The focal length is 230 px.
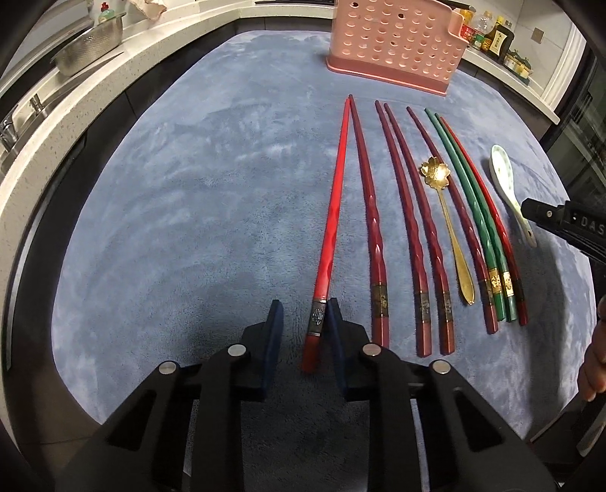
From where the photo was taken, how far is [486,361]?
10.8 centimetres

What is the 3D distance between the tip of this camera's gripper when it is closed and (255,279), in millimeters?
31

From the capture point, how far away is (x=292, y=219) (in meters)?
0.145

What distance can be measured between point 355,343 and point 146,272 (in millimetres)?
131

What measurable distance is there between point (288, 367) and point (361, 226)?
0.312ft

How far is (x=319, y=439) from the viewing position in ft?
0.306

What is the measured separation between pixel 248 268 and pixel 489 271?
0.174 metres

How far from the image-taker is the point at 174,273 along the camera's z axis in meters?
0.127

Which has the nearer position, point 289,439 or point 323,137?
point 289,439

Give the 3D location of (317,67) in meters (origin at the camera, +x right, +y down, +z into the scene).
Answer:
(0.018, -0.242, 0.248)

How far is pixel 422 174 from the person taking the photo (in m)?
0.169

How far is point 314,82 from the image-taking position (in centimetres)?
22.5

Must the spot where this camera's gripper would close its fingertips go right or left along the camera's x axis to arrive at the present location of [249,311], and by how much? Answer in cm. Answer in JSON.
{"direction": "left", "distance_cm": 3.0}

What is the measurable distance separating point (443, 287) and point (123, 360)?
0.691ft

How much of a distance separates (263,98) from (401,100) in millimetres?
161

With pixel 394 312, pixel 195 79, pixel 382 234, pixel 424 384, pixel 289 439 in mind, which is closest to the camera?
pixel 424 384

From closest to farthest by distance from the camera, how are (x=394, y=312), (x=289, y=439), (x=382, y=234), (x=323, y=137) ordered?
(x=289, y=439)
(x=394, y=312)
(x=382, y=234)
(x=323, y=137)

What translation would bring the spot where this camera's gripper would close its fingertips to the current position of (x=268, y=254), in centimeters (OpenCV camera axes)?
(-2.0, -3.0, 0.5)

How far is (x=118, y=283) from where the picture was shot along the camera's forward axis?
0.121m

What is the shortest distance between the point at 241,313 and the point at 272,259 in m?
0.036

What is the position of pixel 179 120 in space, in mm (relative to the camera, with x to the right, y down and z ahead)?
(-128, -129, 190)

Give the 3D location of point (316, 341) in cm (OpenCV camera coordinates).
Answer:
(0.7, 5.0, 11.6)

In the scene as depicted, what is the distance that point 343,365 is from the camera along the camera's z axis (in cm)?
7.2

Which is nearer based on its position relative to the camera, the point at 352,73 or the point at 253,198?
the point at 253,198

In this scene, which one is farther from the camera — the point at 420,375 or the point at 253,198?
the point at 253,198

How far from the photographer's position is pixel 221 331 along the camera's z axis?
0.116 meters

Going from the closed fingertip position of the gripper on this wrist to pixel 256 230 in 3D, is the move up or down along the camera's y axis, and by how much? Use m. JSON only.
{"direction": "up", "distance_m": 0.044}
